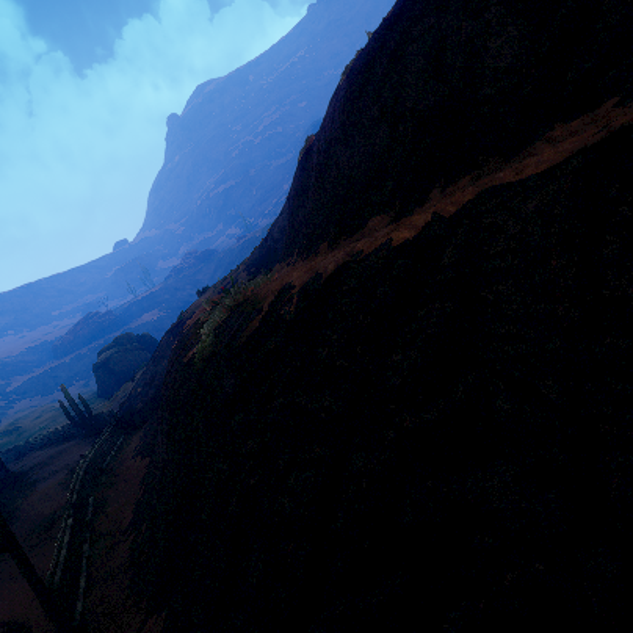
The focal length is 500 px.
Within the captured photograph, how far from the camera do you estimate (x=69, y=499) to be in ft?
40.5

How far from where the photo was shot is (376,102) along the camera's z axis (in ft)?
26.2

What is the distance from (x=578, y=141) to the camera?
14.8 ft

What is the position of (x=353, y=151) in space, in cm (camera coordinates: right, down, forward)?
(53, -261, 835)

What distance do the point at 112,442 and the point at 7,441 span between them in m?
43.2

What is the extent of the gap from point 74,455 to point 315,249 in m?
21.5

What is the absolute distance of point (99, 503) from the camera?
14030mm

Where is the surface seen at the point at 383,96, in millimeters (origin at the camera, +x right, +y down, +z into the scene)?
(931, -3251, 7887)

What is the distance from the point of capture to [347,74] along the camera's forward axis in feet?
31.6

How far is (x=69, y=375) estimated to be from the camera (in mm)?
74137

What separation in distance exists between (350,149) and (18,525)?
17327 millimetres

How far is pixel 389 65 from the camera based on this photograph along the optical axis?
7.88 metres

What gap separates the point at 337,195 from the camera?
28.0 feet

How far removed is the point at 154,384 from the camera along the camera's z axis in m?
26.6

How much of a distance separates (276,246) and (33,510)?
1591cm

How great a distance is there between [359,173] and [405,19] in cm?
224

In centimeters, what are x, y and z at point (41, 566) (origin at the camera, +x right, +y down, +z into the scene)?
(-703, 638, 1169)
